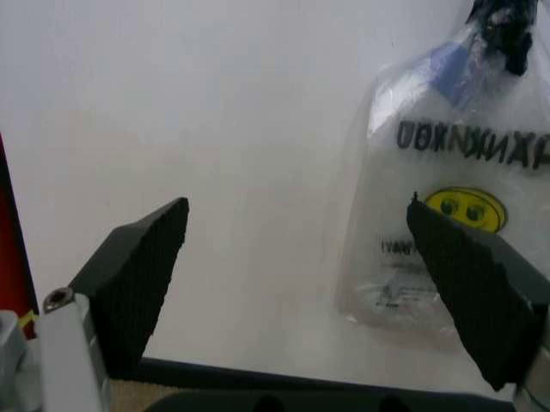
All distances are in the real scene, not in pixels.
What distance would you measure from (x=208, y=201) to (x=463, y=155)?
413mm

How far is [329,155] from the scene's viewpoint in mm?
465

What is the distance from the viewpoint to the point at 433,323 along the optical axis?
1.544ft

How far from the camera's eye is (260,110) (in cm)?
45.0

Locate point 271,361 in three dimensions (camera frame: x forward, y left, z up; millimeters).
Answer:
(587, 6, -244)

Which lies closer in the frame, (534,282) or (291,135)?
(534,282)

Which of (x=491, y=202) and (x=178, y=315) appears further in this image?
(x=178, y=315)

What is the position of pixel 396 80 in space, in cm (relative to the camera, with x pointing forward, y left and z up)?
(40.5, -17.9, 13.9)

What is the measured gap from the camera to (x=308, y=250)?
0.51 m

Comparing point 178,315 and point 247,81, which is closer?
point 247,81

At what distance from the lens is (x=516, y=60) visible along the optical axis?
14.69 inches

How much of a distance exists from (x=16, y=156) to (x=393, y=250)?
0.67 meters

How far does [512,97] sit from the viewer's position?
385mm

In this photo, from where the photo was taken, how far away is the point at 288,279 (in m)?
0.53

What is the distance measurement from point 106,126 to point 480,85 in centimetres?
58.2

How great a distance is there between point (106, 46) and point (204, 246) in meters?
0.29

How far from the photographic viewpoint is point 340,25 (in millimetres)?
411

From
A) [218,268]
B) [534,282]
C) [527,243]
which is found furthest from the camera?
[218,268]

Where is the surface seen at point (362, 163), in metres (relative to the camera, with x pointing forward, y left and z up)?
(0.420, -0.133, 0.050)

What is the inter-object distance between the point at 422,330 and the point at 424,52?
33.8 centimetres

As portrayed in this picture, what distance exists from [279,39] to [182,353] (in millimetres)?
502

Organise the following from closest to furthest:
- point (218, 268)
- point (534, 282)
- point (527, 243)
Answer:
point (534, 282) < point (527, 243) < point (218, 268)

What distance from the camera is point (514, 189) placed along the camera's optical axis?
402 mm
